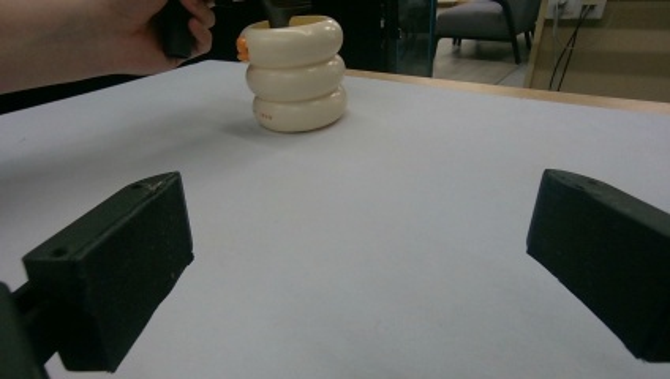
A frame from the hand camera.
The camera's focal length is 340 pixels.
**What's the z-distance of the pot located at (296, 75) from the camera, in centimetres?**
31.8

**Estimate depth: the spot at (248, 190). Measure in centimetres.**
27.0

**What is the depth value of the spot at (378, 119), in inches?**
14.6

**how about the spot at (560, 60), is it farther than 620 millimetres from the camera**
Yes.

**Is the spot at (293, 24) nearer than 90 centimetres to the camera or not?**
Yes.

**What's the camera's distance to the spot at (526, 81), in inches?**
55.7

